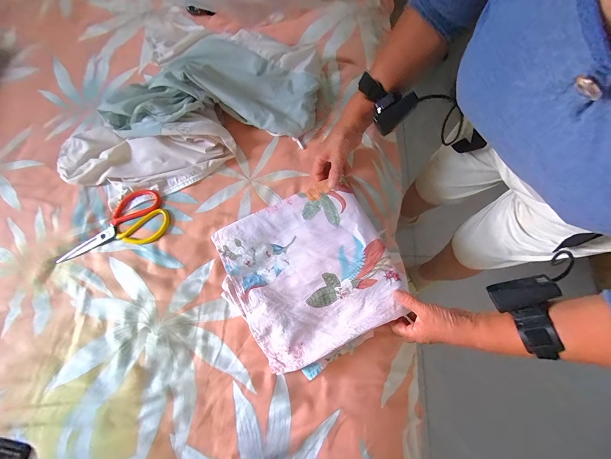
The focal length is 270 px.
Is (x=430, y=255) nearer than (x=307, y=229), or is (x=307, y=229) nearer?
(x=307, y=229)

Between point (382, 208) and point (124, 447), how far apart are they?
1.992 ft

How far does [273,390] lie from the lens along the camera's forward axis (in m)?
0.439

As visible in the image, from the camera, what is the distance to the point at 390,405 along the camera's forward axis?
445mm

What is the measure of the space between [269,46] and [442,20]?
1.190 ft

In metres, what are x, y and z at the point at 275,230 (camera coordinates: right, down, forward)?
(-0.057, 0.001, 0.515)

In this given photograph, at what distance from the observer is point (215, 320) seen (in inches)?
19.13

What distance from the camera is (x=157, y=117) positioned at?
20.22 inches

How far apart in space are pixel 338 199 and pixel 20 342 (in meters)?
0.632

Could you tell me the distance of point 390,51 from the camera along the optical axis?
40.3 centimetres

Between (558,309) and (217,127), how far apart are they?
61.5 cm

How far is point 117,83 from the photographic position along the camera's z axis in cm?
65.5

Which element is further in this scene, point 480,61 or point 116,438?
point 116,438

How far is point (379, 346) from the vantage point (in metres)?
0.461

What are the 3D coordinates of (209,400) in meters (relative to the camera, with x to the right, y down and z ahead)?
(-0.158, 0.282, 0.439)

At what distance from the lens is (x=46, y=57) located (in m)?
0.677

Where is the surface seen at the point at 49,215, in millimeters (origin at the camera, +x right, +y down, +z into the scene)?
(-513, -28, 534)

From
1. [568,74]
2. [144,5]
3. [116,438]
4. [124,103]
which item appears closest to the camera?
[568,74]

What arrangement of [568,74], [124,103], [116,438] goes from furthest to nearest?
1. [124,103]
2. [116,438]
3. [568,74]

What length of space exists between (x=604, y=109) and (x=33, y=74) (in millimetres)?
1073

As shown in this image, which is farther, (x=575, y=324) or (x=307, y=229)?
(x=307, y=229)

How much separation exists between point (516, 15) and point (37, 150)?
85.5 centimetres

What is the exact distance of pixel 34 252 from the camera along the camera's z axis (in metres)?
0.510
